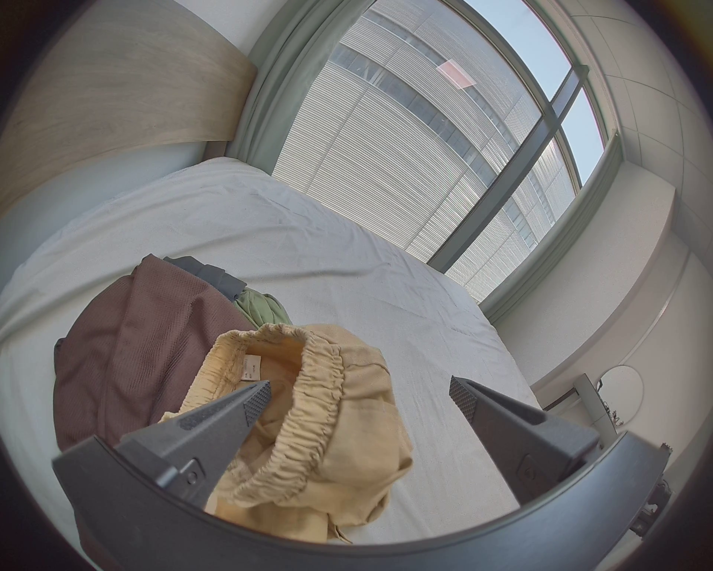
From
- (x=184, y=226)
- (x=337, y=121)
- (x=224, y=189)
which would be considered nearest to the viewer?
(x=184, y=226)

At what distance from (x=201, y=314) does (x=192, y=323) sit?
0.014m

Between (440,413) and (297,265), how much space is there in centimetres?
47.7

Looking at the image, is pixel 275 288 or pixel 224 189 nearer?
pixel 275 288

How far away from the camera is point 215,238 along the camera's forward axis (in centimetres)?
35.5

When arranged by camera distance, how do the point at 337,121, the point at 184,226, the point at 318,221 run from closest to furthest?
the point at 184,226, the point at 318,221, the point at 337,121

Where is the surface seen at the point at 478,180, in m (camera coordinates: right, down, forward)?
(0.891, -0.773, 1.148)

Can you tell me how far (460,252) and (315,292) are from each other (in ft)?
4.302

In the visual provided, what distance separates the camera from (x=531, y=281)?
1.475 meters

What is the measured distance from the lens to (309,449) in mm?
78

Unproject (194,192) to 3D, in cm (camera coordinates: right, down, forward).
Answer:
(-46.3, -26.7, 41.4)

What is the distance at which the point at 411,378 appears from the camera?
391 millimetres

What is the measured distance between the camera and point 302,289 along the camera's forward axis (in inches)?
16.17

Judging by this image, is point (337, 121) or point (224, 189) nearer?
point (224, 189)

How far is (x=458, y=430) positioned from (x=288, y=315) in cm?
45.1

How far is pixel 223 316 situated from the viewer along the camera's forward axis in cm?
19.8

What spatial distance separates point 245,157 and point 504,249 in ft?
6.551

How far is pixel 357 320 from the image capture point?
441 mm

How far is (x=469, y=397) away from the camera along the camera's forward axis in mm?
73

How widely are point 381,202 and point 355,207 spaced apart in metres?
0.177

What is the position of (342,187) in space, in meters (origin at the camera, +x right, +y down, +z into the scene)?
(-0.084, -0.601, 1.090)

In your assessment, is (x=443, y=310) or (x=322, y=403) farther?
(x=443, y=310)

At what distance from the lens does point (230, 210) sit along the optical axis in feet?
1.511
